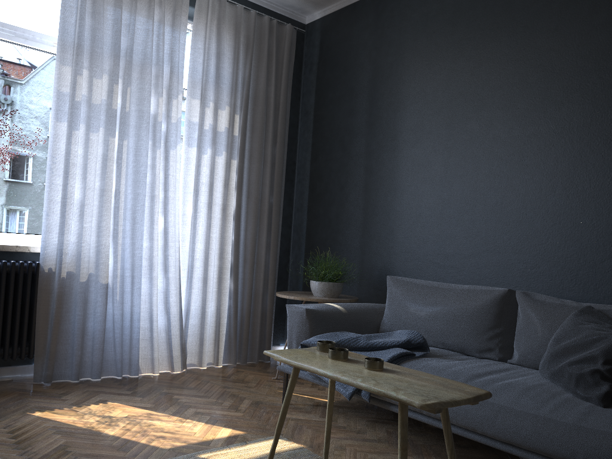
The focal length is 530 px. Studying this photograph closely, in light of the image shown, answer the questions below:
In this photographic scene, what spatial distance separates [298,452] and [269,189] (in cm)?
231

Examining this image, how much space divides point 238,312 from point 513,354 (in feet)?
7.04

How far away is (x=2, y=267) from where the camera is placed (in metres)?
3.14

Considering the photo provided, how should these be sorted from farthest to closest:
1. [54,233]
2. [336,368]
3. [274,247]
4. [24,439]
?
1. [274,247]
2. [54,233]
3. [24,439]
4. [336,368]

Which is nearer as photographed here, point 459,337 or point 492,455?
point 492,455

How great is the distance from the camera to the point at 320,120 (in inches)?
178

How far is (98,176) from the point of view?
3.46 meters

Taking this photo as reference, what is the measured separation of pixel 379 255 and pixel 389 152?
29.9 inches

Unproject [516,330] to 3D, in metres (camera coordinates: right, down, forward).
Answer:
(1.07, 0.47, 2.69)

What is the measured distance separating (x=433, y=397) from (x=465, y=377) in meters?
1.01

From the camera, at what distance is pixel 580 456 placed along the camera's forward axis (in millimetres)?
1815

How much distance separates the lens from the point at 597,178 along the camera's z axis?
275cm

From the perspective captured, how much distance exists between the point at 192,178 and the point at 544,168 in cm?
235

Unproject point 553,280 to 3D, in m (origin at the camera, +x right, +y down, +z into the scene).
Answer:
(1.35, 0.23, 2.89)

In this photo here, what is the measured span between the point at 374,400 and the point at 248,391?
1.08 metres

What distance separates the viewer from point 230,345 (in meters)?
4.11

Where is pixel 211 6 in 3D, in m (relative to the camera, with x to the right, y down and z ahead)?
(-0.70, -1.70, 3.90)

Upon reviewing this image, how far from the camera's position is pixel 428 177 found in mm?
3585

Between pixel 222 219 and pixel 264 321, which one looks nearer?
pixel 222 219

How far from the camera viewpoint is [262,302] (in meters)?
4.24

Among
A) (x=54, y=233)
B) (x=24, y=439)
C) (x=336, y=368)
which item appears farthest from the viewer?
(x=54, y=233)

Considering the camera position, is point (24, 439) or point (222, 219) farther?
point (222, 219)

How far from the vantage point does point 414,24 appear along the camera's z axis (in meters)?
3.77
